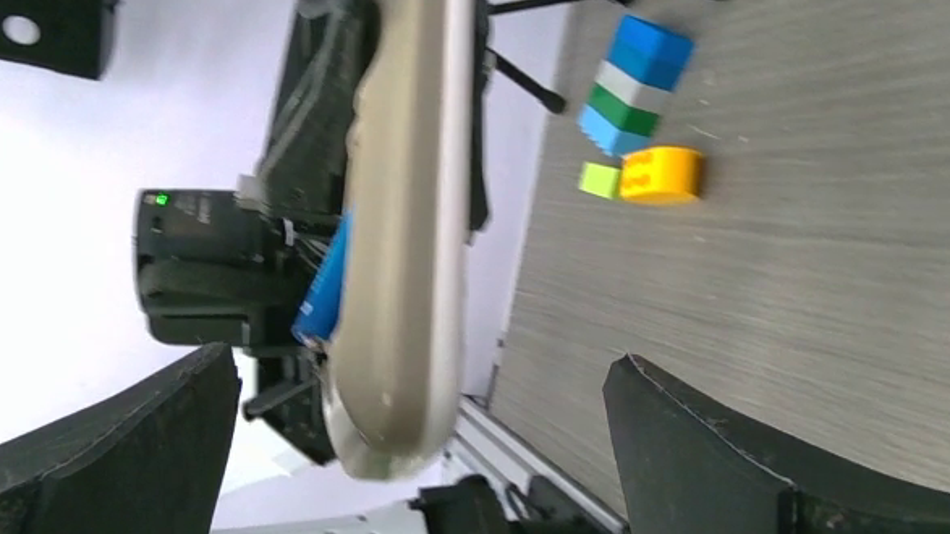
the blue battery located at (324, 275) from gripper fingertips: 1.2 inches.
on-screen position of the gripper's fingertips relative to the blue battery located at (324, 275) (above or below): Below.
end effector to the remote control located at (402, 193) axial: 0.6 inches.
